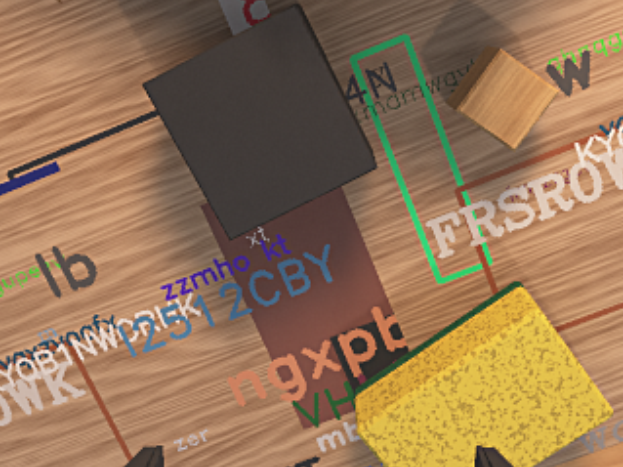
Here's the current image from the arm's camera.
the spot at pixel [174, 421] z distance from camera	35.4 centimetres.
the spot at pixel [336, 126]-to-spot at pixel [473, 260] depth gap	6.1 centimetres.
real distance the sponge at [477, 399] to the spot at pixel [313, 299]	8.3 centimetres.
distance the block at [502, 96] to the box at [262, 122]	9.3 centimetres.
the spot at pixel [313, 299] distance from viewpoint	33.4 centimetres.
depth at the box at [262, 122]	26.6 centimetres.
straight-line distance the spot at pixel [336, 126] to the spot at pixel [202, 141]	5.0 centimetres.
